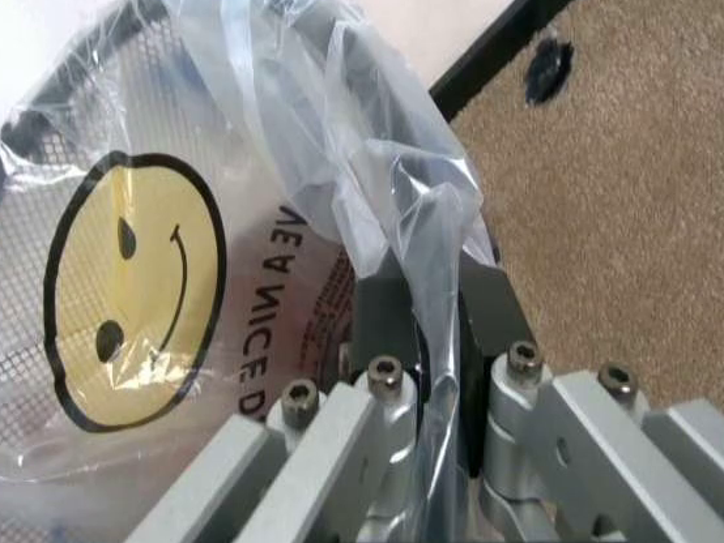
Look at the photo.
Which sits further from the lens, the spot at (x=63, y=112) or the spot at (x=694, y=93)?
The spot at (x=694, y=93)
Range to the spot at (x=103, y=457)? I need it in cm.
~19.3 cm
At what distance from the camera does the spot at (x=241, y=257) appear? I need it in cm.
~20.1 cm
